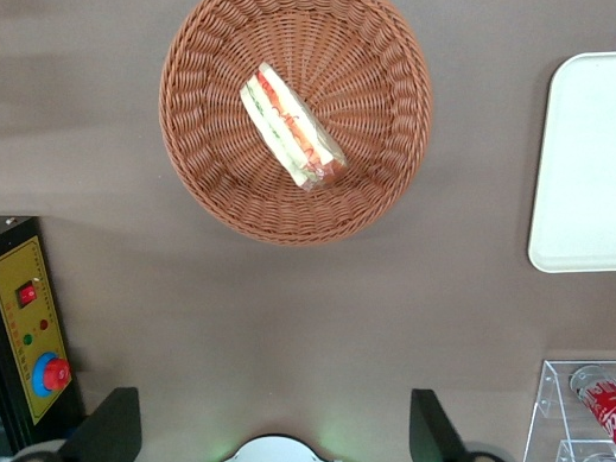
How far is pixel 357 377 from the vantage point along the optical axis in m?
0.679

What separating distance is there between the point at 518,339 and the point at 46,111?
27.23 inches

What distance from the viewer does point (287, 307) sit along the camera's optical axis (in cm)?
64.4

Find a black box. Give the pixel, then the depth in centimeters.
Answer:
(31, 326), 59.1 centimeters

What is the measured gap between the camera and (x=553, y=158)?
55.6 centimetres

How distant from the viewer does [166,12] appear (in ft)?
1.723

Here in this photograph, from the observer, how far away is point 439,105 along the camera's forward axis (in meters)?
0.544

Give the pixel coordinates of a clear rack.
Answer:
(559, 434)

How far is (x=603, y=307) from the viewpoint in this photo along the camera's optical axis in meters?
0.622

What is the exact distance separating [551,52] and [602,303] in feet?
1.122

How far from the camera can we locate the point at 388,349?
0.660 m

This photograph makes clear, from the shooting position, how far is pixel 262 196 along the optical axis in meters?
0.576

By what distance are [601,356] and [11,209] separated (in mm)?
845

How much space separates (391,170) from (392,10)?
16.6 centimetres

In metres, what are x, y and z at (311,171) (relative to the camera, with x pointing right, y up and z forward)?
(0.004, 0.057, 0.446)

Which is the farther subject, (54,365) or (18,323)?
(54,365)

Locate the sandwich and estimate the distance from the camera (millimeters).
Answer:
[291, 126], 465 millimeters

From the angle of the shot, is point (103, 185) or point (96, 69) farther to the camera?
point (103, 185)

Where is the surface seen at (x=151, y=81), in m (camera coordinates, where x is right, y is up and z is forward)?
(-0.185, 0.176, 0.550)

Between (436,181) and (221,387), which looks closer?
(436,181)

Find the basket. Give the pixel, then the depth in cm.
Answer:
(216, 160), 56.3 cm
